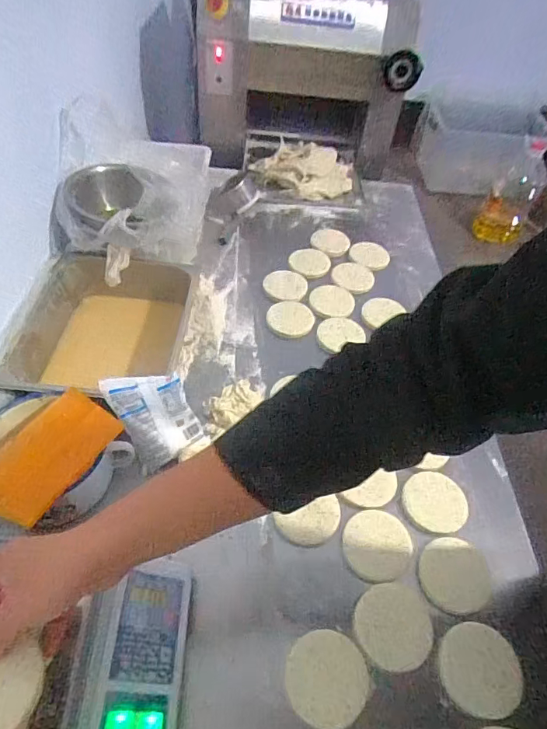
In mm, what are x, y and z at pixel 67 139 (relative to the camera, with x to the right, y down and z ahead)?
(-442, -482, 960)

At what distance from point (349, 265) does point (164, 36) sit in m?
0.581

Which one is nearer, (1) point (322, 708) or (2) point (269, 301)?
(1) point (322, 708)

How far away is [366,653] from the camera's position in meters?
0.571

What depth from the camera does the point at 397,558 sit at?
0.637 m

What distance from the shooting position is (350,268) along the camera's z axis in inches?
41.75

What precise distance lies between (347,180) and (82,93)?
0.779 meters

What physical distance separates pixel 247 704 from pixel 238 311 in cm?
79.3

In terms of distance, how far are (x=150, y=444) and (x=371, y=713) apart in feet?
1.466

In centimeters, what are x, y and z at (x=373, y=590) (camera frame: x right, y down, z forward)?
(13.5, 30.6, 60.8)

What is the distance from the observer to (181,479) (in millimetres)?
383

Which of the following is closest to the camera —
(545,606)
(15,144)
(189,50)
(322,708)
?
(322,708)

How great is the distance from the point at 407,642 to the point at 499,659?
0.117 metres

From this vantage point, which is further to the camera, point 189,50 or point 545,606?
point 189,50

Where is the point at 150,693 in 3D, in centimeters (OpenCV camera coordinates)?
(-13.3, 35.4, 48.3)

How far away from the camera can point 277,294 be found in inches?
38.13

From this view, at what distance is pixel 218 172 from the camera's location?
4.163 ft

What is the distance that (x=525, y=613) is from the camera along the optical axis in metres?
0.597

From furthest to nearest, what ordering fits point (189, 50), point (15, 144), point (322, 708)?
point (15, 144) → point (189, 50) → point (322, 708)

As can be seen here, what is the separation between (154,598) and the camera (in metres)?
0.529

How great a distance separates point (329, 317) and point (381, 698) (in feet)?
2.124

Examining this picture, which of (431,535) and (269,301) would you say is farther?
(269,301)

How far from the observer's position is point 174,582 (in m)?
0.557
